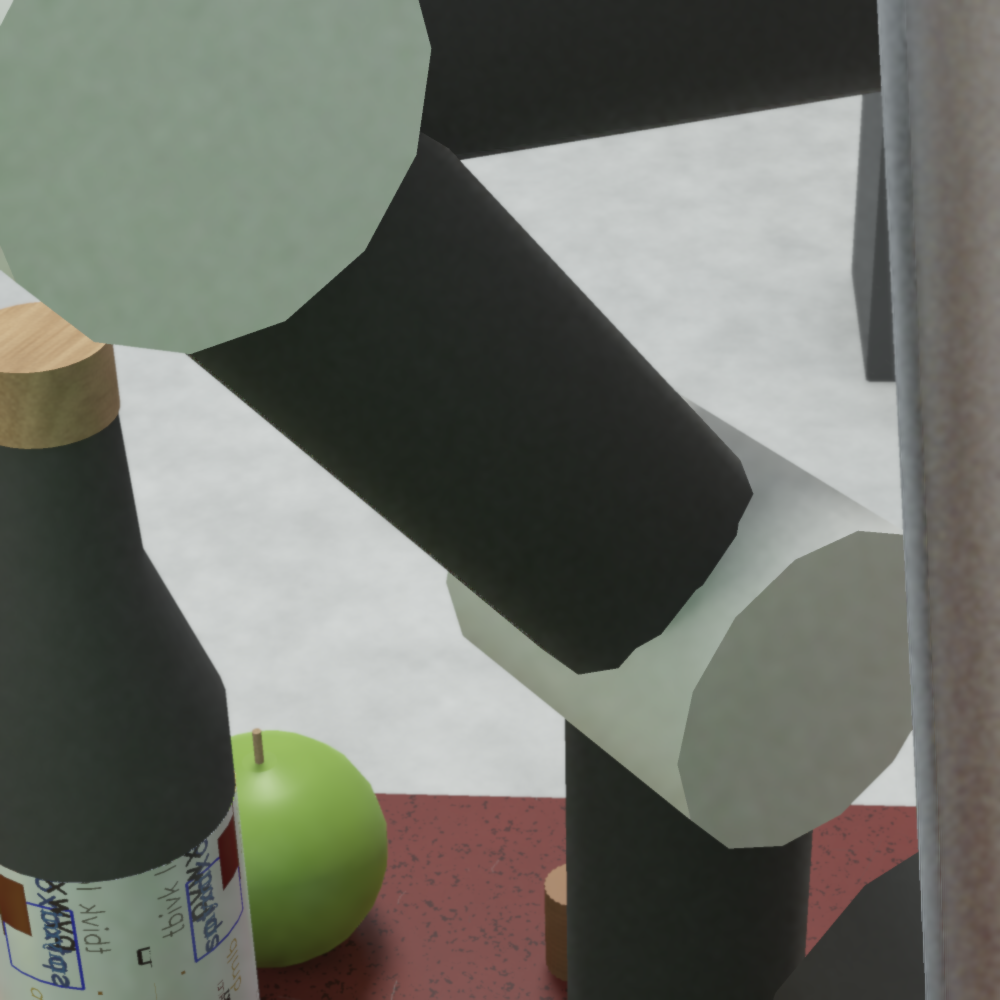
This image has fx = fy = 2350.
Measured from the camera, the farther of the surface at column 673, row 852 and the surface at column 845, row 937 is the surface at column 673, row 852.
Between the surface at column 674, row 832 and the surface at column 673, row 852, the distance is 5 mm.
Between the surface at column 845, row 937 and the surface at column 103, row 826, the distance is 202 mm.
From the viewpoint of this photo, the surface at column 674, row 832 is 456 mm away.
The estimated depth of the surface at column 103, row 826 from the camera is 495 mm.
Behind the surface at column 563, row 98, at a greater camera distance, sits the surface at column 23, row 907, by 135 mm.
